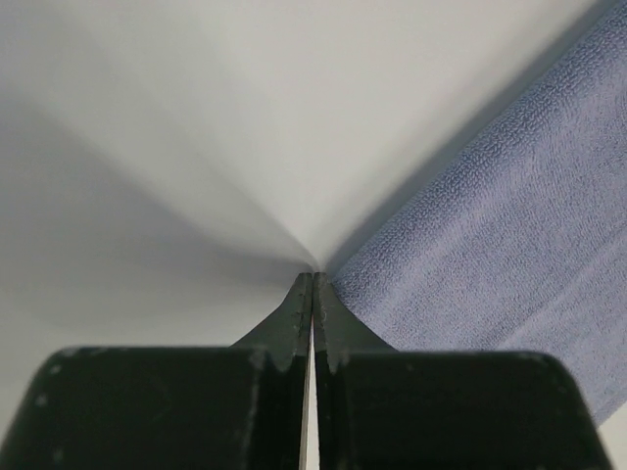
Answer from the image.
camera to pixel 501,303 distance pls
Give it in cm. 17.8cm
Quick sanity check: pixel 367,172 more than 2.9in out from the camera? Yes
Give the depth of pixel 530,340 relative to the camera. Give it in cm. 19.4cm
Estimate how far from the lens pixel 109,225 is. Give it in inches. 4.6in
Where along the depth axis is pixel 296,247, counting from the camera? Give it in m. 0.140m
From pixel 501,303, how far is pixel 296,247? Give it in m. 0.104m
